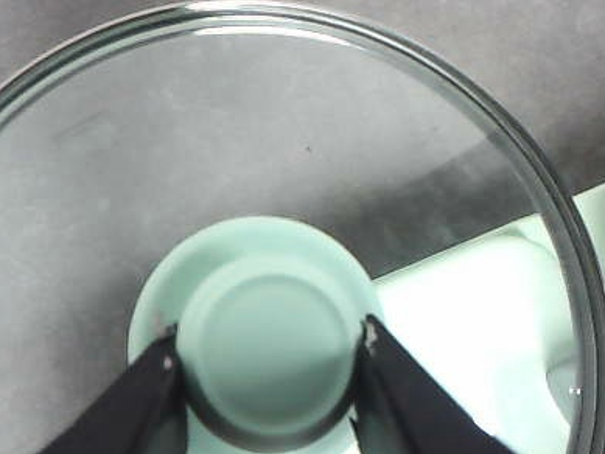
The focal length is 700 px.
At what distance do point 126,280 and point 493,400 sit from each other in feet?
0.645

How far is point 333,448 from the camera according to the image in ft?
0.366

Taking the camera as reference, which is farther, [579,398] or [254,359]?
[579,398]

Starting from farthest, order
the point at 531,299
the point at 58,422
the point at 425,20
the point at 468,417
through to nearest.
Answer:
1. the point at 425,20
2. the point at 58,422
3. the point at 531,299
4. the point at 468,417

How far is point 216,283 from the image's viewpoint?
10.8cm

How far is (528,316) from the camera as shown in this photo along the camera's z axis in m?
0.315

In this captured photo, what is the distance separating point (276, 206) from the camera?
1.316 feet

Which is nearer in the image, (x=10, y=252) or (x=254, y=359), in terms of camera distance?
(x=254, y=359)

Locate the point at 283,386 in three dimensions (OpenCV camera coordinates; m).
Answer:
(-0.003, 0.023, 0.106)

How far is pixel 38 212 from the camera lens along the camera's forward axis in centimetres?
38.5

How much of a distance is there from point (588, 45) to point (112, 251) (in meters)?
0.312

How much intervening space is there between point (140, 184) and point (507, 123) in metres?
0.264

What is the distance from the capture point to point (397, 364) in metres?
0.104

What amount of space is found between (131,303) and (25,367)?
0.204 feet

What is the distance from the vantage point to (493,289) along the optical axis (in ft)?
1.034

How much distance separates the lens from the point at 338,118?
1.358 ft

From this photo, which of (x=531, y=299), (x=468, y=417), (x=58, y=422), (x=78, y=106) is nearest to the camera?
(x=468, y=417)

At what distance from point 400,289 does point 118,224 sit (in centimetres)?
16.6

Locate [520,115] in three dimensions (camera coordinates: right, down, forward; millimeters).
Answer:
(130, -67, 427)

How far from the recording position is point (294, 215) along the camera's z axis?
0.402m

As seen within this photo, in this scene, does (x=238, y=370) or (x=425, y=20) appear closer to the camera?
(x=238, y=370)

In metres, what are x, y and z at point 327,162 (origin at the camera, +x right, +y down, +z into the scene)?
(0.014, -0.038, 0.408)

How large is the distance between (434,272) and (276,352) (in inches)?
8.53
